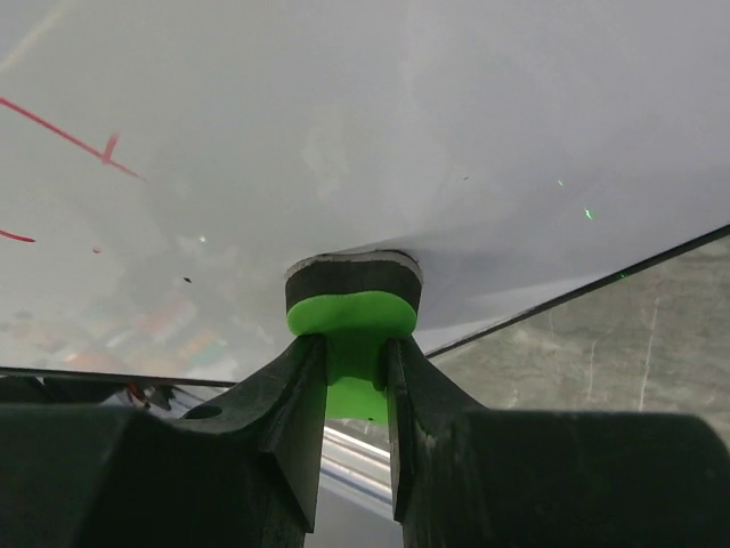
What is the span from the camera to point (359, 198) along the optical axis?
0.363 feet

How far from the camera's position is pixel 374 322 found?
11.9cm

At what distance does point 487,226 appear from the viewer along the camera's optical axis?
0.12m

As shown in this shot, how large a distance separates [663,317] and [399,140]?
0.15m

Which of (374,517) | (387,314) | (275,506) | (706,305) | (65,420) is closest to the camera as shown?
(65,420)

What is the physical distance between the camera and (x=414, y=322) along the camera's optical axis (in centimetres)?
11.8

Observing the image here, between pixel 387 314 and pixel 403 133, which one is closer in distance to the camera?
pixel 403 133

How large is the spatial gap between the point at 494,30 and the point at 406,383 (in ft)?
0.23

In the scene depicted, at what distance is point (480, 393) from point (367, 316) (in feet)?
0.55

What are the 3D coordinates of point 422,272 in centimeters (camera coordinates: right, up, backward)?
(1.4, 0.0, -13.3)

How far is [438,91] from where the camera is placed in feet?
0.29

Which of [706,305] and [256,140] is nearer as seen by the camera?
[256,140]

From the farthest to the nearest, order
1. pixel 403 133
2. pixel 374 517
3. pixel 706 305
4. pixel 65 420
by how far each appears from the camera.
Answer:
pixel 374 517 > pixel 706 305 > pixel 403 133 > pixel 65 420

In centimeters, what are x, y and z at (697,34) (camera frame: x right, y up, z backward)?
(5.8, 4.2, -7.9)

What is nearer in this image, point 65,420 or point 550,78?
point 65,420

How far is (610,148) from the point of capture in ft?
0.33

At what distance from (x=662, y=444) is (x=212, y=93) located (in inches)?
3.55

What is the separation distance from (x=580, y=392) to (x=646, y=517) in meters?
0.22

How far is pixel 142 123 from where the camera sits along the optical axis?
86 millimetres

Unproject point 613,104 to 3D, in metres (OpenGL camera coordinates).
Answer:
(0.049, 0.034, -0.091)

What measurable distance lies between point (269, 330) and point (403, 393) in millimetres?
79

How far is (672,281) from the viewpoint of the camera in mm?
178

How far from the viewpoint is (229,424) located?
0.225 feet
